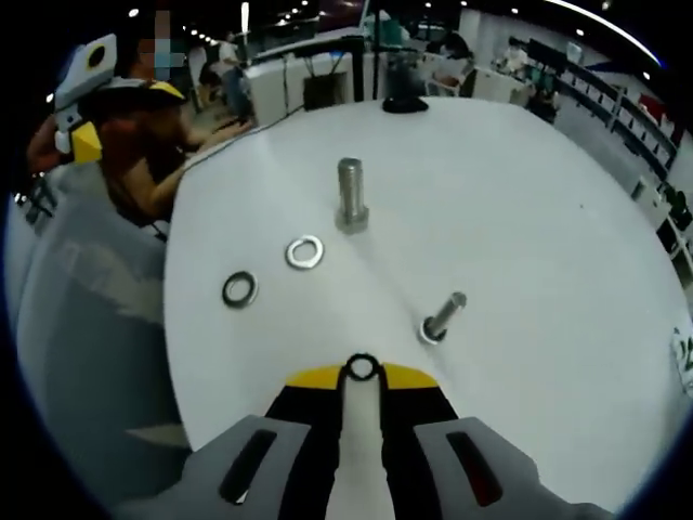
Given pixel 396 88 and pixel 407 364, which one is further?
pixel 396 88

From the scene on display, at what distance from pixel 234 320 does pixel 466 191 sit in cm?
28.1

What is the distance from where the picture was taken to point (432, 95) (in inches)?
59.12

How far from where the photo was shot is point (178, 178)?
42.3cm

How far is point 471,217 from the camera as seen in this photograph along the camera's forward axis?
8.69 inches

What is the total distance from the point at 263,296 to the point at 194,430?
13.5cm

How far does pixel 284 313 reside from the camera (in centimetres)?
17.0

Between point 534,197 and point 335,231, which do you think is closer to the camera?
point 335,231

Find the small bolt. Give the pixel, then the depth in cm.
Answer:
(442, 319), 12.3 cm

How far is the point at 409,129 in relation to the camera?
0.347m

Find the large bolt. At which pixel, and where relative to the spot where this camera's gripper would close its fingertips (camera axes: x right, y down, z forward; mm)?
(349, 195), offset (-8, -119, 57)

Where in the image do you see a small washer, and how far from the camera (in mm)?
[363,367], 135 mm

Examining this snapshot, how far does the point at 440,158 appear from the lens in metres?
0.289

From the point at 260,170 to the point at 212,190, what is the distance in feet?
0.252

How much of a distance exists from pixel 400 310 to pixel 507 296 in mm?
100

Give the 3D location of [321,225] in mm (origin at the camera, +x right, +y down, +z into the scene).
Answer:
(-32, -38, 219)

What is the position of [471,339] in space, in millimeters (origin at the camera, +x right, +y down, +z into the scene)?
(88, 56, 151)

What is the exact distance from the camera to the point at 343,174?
0.167 metres

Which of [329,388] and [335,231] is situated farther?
[335,231]

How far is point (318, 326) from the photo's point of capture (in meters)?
0.164
